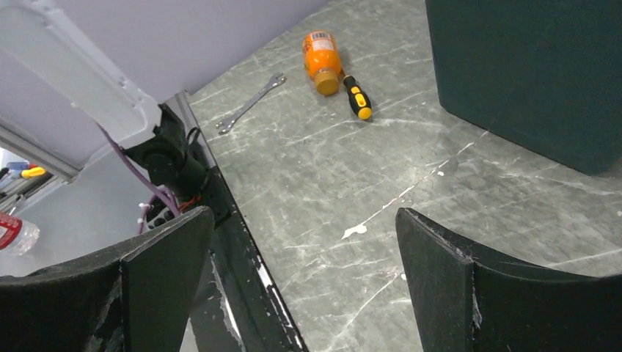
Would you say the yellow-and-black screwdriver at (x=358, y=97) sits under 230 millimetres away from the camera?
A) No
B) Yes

A

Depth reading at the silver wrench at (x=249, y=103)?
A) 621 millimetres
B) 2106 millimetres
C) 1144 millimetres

A

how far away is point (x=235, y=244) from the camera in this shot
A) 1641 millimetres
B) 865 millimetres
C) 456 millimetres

C

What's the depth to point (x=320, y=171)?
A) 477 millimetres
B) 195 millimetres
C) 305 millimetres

A

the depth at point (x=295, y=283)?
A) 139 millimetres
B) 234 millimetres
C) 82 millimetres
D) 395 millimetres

D

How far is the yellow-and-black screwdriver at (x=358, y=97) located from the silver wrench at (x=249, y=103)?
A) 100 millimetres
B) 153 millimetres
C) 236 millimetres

C

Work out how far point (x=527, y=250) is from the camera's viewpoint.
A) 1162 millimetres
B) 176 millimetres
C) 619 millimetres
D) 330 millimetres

D

